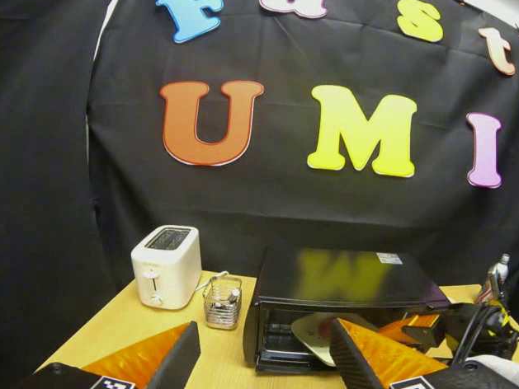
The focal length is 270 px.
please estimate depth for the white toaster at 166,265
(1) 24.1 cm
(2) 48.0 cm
(2)
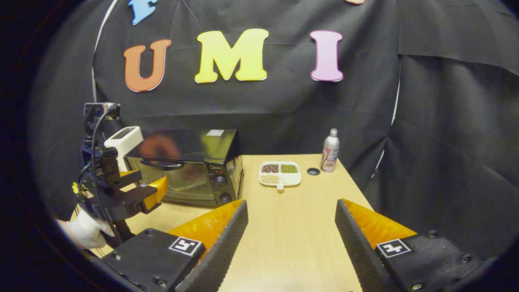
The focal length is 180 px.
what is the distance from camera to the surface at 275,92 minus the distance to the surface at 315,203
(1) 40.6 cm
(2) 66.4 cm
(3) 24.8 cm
(3)
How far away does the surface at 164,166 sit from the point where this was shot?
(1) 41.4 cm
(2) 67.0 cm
(1)
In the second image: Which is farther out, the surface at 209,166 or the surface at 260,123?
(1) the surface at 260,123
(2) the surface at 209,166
(1)
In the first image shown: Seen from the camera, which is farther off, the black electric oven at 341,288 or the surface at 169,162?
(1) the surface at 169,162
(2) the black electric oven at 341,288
(1)
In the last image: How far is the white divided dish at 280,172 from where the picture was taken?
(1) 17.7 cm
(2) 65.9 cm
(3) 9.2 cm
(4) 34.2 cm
(2)
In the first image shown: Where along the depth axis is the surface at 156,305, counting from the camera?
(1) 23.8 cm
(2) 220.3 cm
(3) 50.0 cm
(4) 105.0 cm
(3)
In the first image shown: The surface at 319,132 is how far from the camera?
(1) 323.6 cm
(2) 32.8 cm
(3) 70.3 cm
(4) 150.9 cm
(3)
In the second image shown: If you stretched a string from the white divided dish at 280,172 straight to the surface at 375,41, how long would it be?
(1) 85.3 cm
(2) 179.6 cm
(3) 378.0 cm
(1)
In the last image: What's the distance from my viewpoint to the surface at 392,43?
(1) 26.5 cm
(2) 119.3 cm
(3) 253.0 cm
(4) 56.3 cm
(4)
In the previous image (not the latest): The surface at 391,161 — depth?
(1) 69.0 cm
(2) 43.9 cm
(1)
